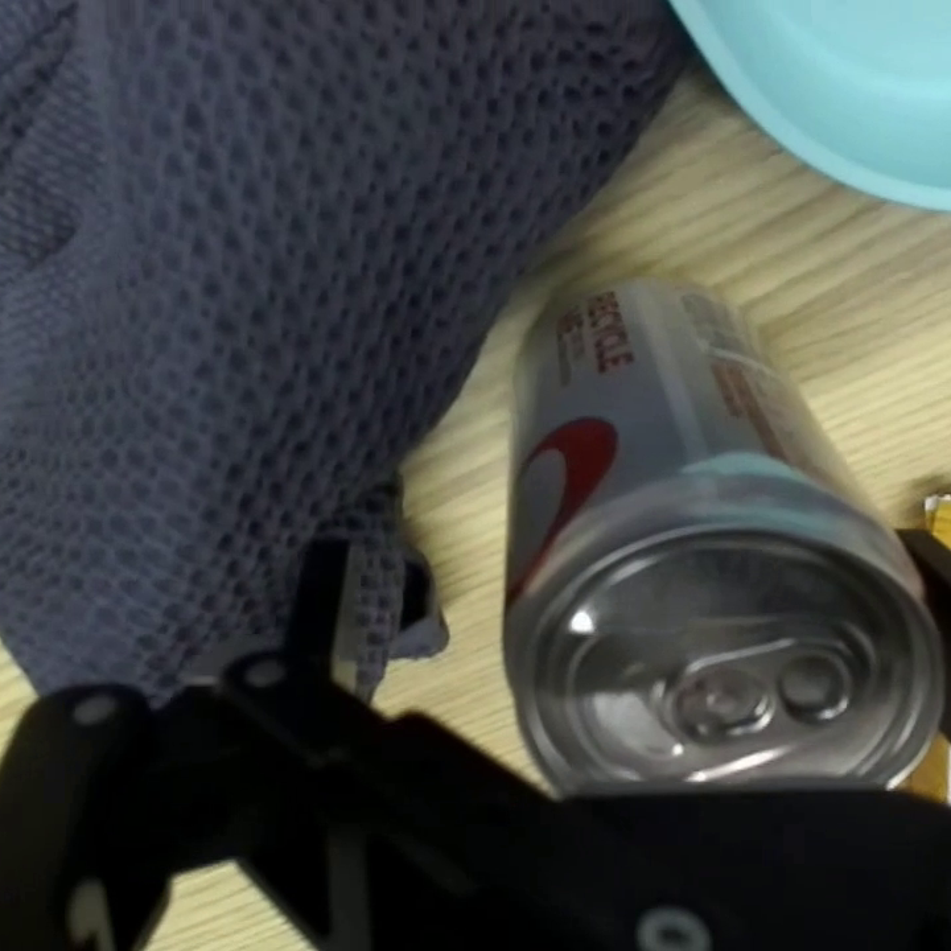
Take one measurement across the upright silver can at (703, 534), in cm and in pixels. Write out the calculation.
Physical size ≈ 5.2 cm
Endpoints: (506, 539), (893, 530)
Apparent size = sqrt((893 - 506)^2 + (539 - 530)^2) = 387 px
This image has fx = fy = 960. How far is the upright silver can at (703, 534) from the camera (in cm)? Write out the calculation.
Depth = focal length * physical size / apparent size = 960 * 5.2 / 387 = 12.9 cm
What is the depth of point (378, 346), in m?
0.166
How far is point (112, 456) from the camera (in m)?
0.163
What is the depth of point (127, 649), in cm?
17.0
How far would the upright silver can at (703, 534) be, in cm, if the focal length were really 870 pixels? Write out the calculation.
Depth = focal length * physical size / apparent size = 870 * 5.2 / 387 = 11.7 cm
